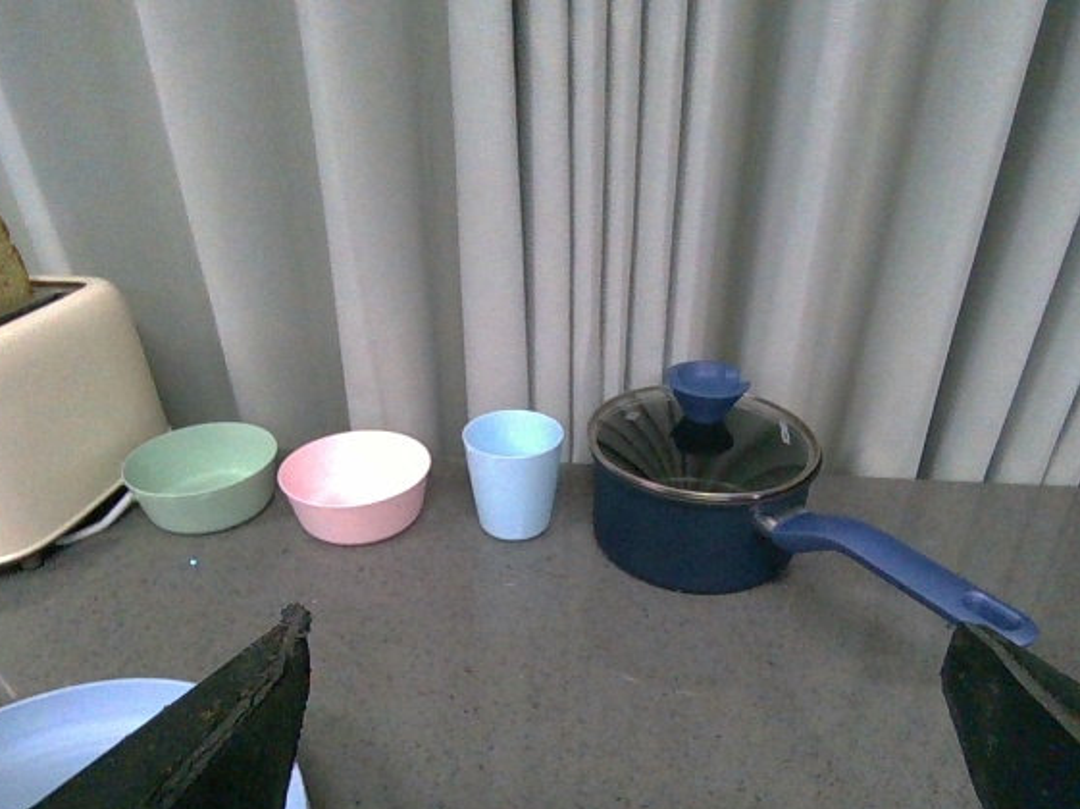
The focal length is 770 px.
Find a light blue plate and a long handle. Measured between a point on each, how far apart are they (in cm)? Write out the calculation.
Light blue plate: pixel (37, 761), depth ≈ 38.4 cm
Long handle: pixel (896, 573), depth ≈ 40.1 cm
Offset in the image plane ≈ 45.1 cm
Depth offset = 40.1 − 38.4 = 1.7 cm
Total distance = √(offset in the image plane² + depth offset²) = √(45.1² + 1.7²) = 45.1 cm
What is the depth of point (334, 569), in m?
0.55
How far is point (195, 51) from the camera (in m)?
0.54
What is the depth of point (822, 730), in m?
0.43
